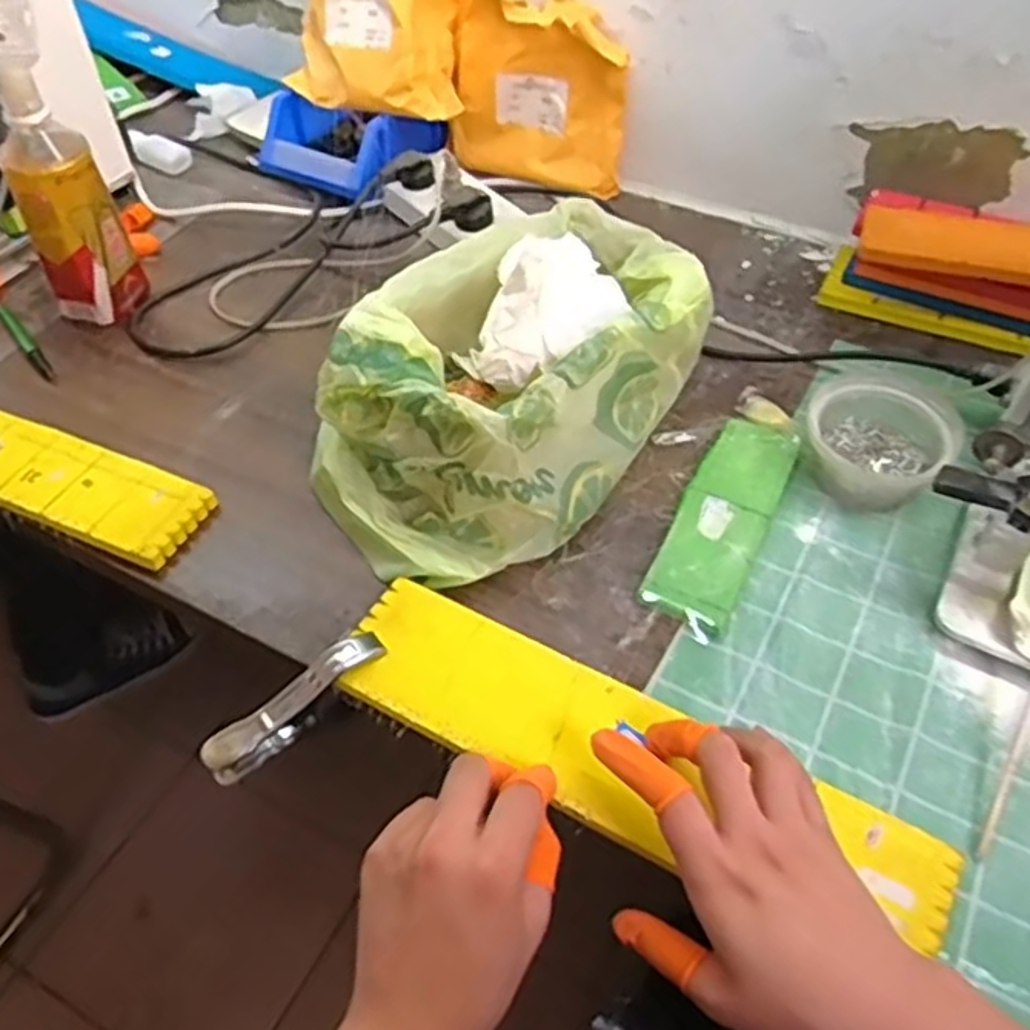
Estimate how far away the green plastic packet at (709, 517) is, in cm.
59.9
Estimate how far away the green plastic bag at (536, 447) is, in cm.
60.6
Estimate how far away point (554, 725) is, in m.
0.48
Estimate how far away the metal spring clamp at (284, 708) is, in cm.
52.0
